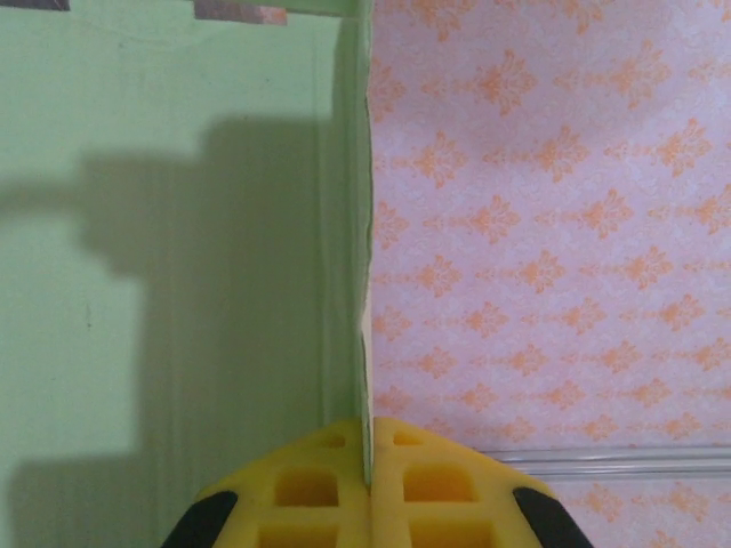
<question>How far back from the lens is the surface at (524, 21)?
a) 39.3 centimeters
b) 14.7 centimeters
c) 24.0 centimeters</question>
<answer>a</answer>
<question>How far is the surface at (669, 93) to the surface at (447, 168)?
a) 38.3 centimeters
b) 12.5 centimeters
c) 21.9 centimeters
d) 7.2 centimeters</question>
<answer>c</answer>
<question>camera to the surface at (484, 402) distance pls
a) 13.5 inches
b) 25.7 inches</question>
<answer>b</answer>
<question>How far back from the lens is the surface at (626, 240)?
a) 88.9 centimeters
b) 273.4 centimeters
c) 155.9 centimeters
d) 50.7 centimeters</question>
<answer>d</answer>
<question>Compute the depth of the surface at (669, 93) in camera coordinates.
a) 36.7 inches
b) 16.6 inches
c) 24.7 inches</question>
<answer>b</answer>
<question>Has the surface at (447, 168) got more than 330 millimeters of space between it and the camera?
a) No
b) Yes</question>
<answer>b</answer>
